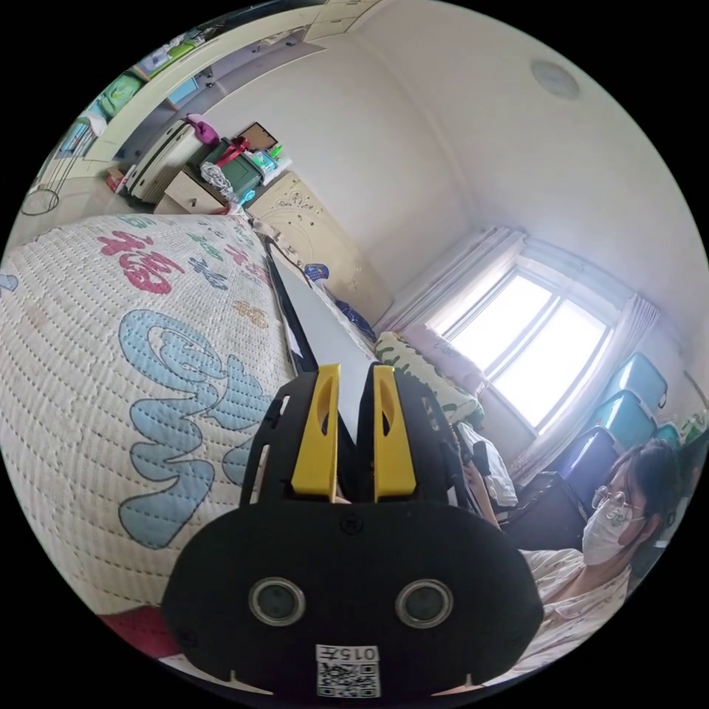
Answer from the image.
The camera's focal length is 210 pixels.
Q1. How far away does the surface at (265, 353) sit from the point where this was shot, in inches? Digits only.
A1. 12.3

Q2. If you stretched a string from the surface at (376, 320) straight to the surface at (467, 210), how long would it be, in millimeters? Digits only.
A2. 2630

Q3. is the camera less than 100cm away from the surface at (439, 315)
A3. no

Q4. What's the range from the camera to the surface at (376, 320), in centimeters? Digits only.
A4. 347.9

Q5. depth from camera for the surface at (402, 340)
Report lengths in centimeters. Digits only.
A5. 209.0

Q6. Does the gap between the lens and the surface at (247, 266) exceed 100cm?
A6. no

